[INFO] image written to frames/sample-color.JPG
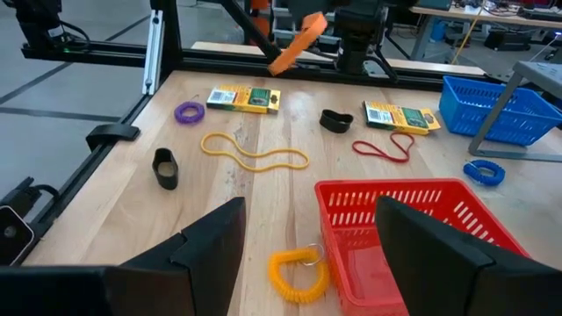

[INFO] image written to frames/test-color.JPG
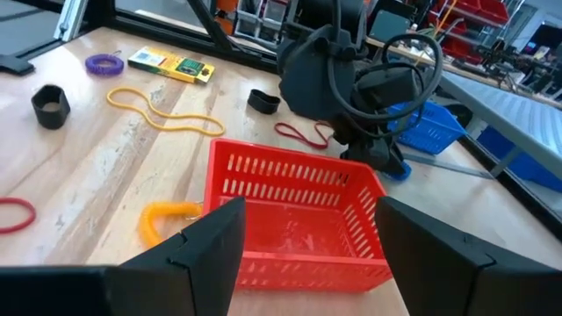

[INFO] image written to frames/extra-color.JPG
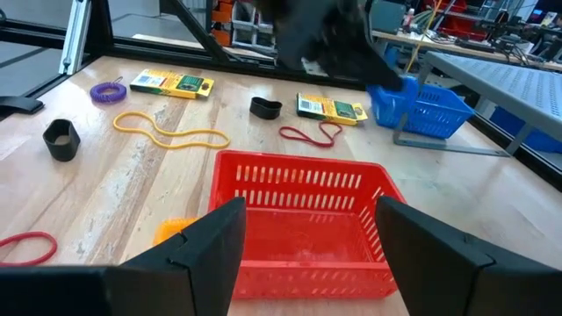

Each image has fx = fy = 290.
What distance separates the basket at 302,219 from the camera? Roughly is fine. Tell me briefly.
271mm, roughly.
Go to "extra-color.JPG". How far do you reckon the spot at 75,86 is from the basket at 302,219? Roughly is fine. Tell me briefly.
About 392mm, straight-line.
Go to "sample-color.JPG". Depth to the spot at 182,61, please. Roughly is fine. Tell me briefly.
I'd estimate 561mm.
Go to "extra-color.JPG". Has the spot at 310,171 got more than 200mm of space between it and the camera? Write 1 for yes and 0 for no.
1
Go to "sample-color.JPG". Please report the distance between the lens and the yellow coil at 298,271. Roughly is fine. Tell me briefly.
Close to 252mm.
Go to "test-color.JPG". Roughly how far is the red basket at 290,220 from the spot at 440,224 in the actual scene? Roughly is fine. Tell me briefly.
Roughly 195mm in a straight line.
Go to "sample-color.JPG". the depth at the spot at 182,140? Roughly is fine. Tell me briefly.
I'd say 389mm.
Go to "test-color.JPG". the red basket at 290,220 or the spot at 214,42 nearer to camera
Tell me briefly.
Going with the red basket at 290,220.
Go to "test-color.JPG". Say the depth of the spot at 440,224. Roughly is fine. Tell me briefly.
The camera is 79mm from the spot at 440,224.
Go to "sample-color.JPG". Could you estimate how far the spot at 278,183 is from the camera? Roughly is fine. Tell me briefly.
Roughly 341mm from the viewpoint.
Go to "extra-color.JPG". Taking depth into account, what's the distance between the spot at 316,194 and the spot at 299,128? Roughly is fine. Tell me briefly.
Straight line: 171mm.
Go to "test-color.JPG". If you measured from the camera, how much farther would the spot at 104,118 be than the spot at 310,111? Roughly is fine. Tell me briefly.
The spot at 104,118 is farther by 65mm.
